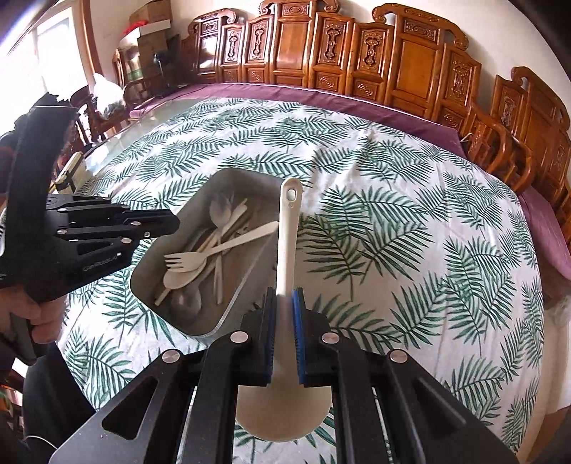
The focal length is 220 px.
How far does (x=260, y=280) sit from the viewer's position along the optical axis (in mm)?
227

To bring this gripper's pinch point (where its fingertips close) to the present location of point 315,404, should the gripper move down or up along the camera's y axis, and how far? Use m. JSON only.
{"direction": "down", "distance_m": 0.049}

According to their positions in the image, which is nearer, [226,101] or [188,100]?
[226,101]

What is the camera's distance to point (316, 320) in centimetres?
9.4

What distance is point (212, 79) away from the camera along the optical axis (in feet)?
4.114

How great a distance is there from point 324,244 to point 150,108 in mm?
1458

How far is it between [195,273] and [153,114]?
2.657 feet

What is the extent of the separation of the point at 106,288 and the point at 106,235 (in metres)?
0.198

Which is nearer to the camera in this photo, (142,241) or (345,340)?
(345,340)

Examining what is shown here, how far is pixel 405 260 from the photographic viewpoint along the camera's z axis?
255 millimetres

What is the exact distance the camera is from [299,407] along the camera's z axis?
0.089 meters

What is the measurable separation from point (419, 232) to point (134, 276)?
14.65 inches

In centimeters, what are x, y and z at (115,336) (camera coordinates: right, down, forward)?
(-21.5, 12.1, 19.9)

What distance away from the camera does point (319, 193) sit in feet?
1.070

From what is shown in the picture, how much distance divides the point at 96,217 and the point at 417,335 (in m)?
0.339

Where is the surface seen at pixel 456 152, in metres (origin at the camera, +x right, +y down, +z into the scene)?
(0.710, -0.365, 0.639)

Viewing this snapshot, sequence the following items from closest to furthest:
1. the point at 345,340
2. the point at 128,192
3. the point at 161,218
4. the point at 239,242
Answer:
the point at 345,340 < the point at 161,218 < the point at 239,242 < the point at 128,192

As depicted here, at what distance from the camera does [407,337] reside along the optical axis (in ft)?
0.648

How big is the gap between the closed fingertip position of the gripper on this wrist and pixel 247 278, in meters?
0.070

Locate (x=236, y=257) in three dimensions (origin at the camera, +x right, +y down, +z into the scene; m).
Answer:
(-0.058, 0.020, 0.263)

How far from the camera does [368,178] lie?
34.9 cm

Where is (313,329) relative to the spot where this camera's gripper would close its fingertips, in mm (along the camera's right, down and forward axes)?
(11, 1, -42)

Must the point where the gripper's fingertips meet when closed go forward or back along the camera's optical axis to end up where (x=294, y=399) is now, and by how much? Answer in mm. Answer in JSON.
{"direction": "back", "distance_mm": 40}

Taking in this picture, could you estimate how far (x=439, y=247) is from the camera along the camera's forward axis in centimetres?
26.3

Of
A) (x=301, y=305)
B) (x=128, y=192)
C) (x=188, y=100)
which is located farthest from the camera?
(x=188, y=100)

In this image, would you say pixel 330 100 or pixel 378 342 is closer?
pixel 378 342

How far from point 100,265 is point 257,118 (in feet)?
1.753
